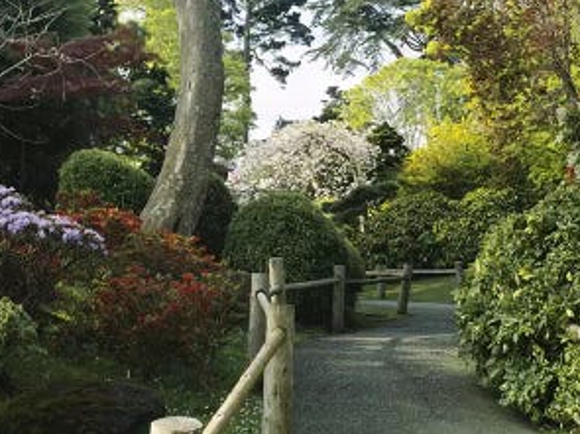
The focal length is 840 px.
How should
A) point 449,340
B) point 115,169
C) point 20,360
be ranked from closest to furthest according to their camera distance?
1. point 20,360
2. point 449,340
3. point 115,169

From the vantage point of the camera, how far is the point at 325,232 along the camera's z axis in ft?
33.3

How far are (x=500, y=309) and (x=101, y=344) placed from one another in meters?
3.04

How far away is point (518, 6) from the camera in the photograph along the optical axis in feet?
42.5

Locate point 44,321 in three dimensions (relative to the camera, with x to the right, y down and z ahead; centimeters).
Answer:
(-190, 80, 639)

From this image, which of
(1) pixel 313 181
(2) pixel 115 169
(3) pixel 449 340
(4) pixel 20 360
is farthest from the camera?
(1) pixel 313 181

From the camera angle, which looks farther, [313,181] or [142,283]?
[313,181]

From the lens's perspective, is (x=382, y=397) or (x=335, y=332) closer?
(x=382, y=397)

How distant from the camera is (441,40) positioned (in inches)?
528

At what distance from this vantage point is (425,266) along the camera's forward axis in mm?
17911

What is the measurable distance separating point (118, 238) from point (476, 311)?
378 cm

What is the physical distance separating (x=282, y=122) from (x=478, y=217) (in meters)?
22.3

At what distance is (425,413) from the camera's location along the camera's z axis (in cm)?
598

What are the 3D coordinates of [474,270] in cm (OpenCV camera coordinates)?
(151, 44, 695)

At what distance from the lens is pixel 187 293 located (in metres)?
6.34

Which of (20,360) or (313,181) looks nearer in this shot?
(20,360)

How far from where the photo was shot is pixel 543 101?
41.8 feet

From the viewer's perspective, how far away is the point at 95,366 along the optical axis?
6.72m

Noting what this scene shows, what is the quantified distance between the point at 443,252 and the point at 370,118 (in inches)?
576

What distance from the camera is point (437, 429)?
221 inches

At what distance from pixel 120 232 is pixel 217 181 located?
375 centimetres

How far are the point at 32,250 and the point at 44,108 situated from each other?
32.1 ft

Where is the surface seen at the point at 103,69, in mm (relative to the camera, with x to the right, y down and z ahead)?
(-2955, -2328, 13188)
